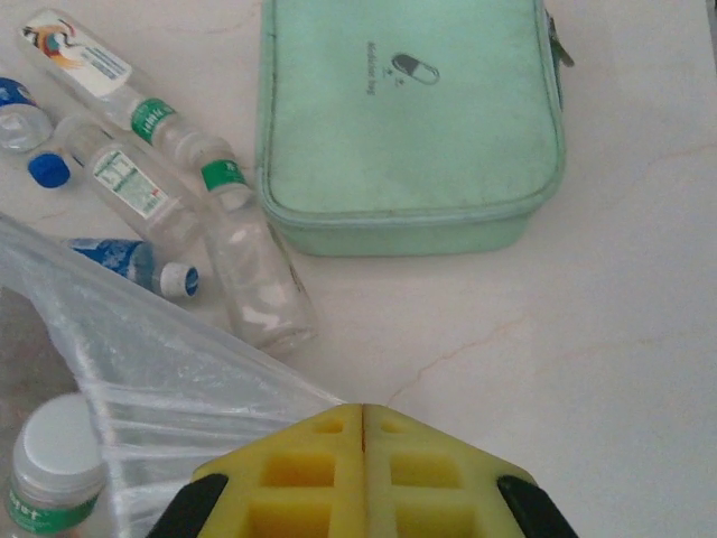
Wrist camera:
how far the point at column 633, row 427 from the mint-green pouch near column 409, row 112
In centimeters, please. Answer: 30 cm
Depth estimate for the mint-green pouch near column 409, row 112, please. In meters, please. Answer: 0.33 m
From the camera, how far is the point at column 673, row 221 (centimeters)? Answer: 38 cm
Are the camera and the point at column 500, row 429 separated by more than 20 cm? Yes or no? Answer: Yes
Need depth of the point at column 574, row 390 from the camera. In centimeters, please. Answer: 36 cm
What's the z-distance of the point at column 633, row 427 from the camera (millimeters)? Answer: 345 mm
